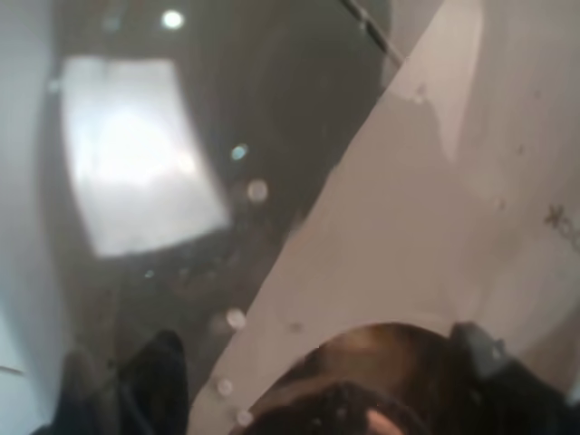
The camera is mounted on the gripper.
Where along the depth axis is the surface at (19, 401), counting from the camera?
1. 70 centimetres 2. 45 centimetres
2

